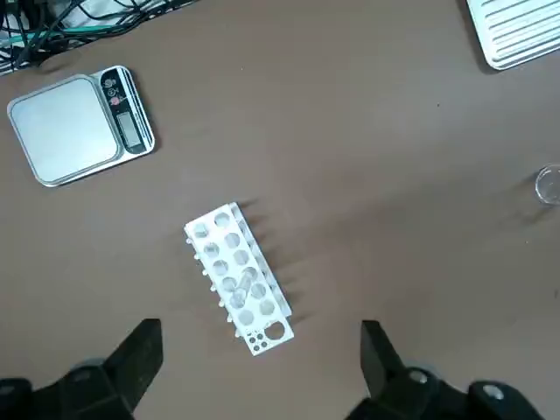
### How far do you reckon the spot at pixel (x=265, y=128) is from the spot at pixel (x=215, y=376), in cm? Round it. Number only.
45

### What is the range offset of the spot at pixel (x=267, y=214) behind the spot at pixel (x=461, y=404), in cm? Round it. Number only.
49

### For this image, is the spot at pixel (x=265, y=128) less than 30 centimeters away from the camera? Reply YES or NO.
NO

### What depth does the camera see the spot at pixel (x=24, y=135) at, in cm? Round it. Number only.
54

